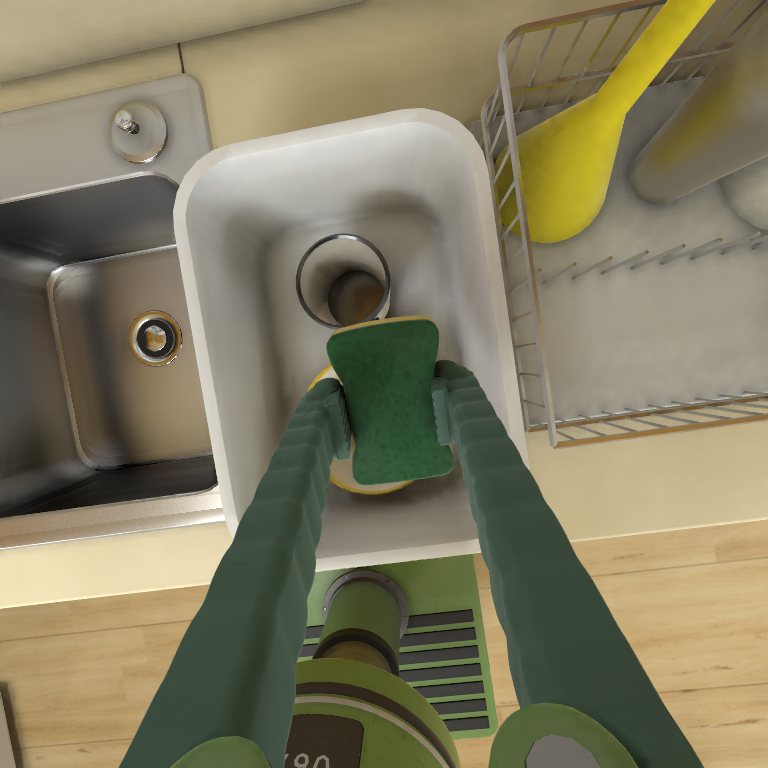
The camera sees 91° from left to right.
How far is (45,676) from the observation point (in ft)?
4.923

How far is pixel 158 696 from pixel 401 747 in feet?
1.610

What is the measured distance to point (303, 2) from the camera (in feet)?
1.299

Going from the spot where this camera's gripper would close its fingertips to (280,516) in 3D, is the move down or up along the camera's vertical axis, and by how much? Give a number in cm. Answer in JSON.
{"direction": "down", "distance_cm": 2.7}

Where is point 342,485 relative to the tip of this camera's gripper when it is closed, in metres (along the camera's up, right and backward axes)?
(-0.088, -0.044, -0.139)

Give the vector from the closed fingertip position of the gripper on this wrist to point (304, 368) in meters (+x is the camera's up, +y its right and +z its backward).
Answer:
(0.030, -0.093, -0.194)

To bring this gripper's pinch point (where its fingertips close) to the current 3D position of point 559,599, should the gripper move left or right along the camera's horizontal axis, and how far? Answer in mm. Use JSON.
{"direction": "right", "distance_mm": 30}

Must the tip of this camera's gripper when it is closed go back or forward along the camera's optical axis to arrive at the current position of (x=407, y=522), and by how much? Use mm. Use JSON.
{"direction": "forward", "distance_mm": 115}

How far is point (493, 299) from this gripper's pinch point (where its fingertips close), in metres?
0.130

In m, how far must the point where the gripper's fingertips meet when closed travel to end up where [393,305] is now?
0.209

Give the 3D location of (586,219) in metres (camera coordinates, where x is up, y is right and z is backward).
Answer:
(0.165, 0.203, -0.379)

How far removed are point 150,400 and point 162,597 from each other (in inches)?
48.74

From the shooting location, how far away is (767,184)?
346mm

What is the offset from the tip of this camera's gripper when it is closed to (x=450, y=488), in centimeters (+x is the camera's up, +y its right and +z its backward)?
(-9.8, 6.7, -16.5)

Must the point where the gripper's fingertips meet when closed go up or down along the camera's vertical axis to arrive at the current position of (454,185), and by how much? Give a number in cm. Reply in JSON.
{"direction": "up", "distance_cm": 18.7}

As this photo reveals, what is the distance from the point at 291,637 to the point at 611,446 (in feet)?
1.379

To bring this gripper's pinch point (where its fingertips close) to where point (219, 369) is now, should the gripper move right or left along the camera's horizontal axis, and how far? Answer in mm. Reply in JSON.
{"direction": "left", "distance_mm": 145}

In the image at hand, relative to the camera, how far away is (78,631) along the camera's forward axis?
58.31 inches

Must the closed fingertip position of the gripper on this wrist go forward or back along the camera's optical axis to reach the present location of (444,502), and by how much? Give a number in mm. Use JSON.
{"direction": "forward", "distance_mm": 141}

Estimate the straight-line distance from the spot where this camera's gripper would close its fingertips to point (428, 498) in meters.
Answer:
0.191
